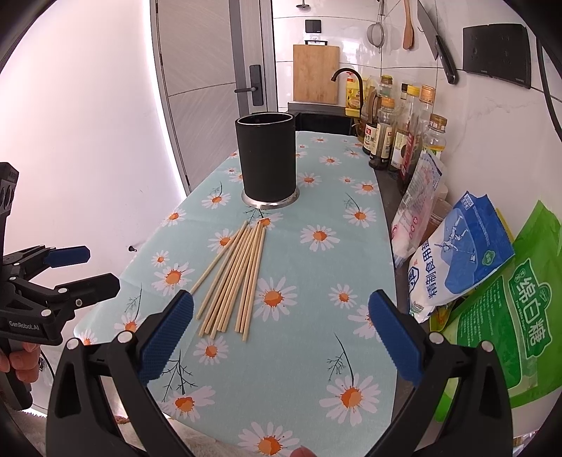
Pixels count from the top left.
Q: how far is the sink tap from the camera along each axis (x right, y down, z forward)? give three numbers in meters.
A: (0.285, -0.761, 0.770)
